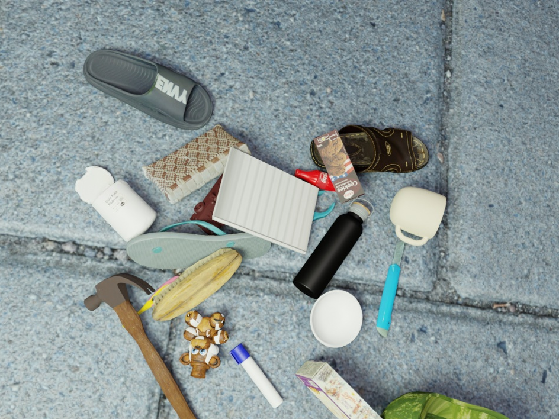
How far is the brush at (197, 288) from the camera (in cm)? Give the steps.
Opposite edges: (152, 317), (238, 252)
Physical size across the line of sight ≈ 20.0 cm
Size in pixels = √((238 − 152)² + (317 − 252)²) = 108 px
Focal length ≈ 540 px
Distance = focal length × physical size ÷ size in pixels = 540 × 20.0 ÷ 108 = 100.0 cm
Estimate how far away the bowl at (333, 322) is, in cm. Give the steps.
Opposite edges: (336, 289), (336, 348)
Physical size across the line of sight ≈ 11.5 cm
Size in pixels = 348 − 289 = 59 px
Distance = focal length × physical size ÷ size in pixels = 540 × 11.5 ÷ 59 = 105.3 cm
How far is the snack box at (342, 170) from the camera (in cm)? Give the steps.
Opposite edges: (324, 133), (352, 199)
Physical size across the line of sight ≈ 14.4 cm
Size in pixels = √((352 − 324)² + (199 − 133)²) = 72 px
Distance = focal length × physical size ÷ size in pixels = 540 × 14.4 ÷ 72 = 108.0 cm
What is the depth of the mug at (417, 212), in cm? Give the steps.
Opposite edges: (417, 187), (417, 245)
Physical size across the line of sight ≈ 12.2 cm
Size in pixels = 245 − 187 = 58 px
Distance = focal length × physical size ÷ size in pixels = 540 × 12.2 ÷ 58 = 113.6 cm
